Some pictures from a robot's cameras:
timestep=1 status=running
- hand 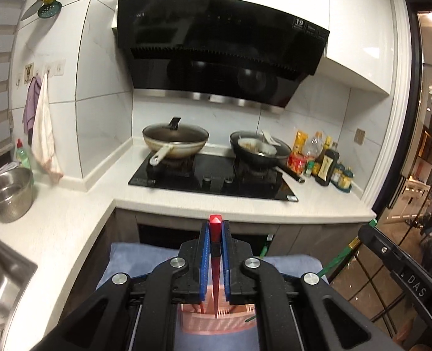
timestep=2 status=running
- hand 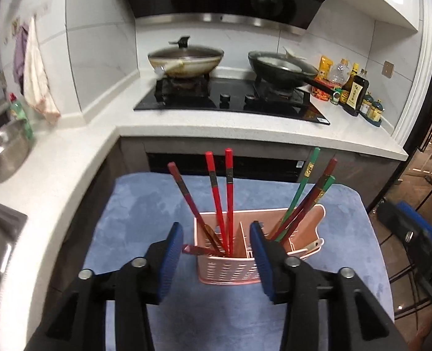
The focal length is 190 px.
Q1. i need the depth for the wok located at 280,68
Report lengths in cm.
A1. 60.2

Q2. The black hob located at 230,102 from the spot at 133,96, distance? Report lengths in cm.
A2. 42.2

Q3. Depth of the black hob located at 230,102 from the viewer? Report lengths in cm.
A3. 68.0

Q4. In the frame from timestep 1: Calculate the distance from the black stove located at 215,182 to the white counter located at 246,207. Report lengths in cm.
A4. 19.8

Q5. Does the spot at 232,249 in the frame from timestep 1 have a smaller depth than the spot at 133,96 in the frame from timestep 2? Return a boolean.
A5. true

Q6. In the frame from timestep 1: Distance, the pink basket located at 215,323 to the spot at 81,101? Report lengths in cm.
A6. 76.4

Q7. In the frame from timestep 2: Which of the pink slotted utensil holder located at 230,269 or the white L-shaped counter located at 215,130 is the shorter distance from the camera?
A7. pink slotted utensil holder

